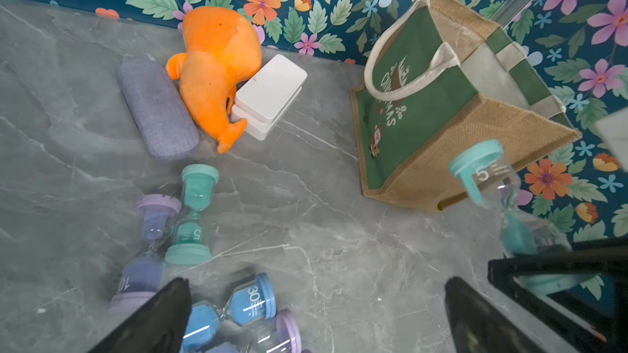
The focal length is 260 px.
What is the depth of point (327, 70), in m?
0.595
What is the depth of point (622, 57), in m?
0.505
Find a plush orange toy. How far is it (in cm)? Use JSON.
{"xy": [221, 59], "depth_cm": 38.0}
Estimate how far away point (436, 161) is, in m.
0.367
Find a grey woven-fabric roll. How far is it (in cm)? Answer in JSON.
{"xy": [164, 122], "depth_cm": 32.8}
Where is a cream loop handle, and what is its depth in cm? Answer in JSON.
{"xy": [444, 61], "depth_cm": 31.2}
